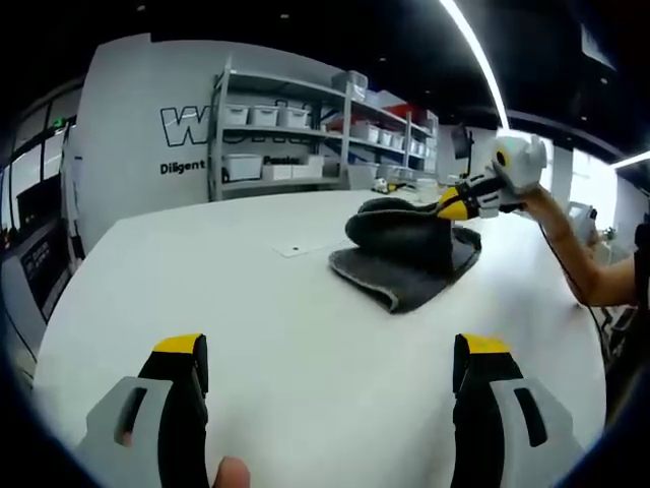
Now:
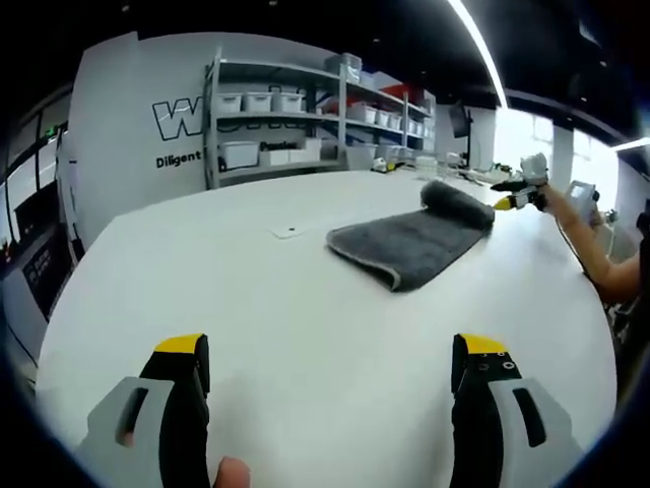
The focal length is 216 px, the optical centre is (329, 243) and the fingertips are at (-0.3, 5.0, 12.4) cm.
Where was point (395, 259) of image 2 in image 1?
[393, 282]
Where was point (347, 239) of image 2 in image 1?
[349, 261]
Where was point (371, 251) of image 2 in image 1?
[371, 274]
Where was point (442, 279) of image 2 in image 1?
[438, 301]
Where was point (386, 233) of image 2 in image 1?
[386, 256]
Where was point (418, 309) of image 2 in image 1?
[415, 330]
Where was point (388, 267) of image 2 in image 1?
[387, 290]
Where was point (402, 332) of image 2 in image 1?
[400, 351]
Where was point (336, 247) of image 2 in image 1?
[338, 268]
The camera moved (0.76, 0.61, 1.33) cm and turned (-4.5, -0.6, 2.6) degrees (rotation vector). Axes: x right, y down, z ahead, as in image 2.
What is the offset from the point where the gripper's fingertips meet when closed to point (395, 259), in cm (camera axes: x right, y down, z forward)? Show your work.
Same point in image 1: (393, 282)
Lens distortion: small
With the camera's turn undone = (393, 282) rotated by (4.5, 0.6, -2.6) degrees = (396, 262)
Disparity in y = 262 - 259 = 3 px, too small to triangulate
Depth by eye: about 26.4 cm
Right of the camera: about 8.4 cm
Down from the camera: about 1.9 cm
Offset = (right, down, depth) - fingertips = (8.4, 1.9, 26.4) - (-0.3, 5.0, 12.4) = (8.7, -3.1, 14.0) cm
Is that point where the fingertips would close? no
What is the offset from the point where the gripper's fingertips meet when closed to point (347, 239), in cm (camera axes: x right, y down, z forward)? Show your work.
Same point in image 1: (349, 261)
Lens distortion: small
With the camera's turn undone = (349, 261) rotated by (4.5, 0.6, -2.6) degrees = (352, 243)
Disparity in x = 352 - 347 = 5 px, too small to triangulate
Depth by eye: about 32.1 cm
Right of the camera = (x - centre x) * depth / focal length = (347 - 329) * 32.1 / 216 = 2.7 cm
Down from the camera = (y - centre y) * depth / focal length = (239 - 243) * 32.1 / 216 = -0.6 cm
Offset = (right, down, depth) - fingertips = (2.7, -0.6, 32.1) - (-0.3, 5.0, 12.4) = (3.0, -5.6, 19.7) cm
Is that point where the fingertips would close? no
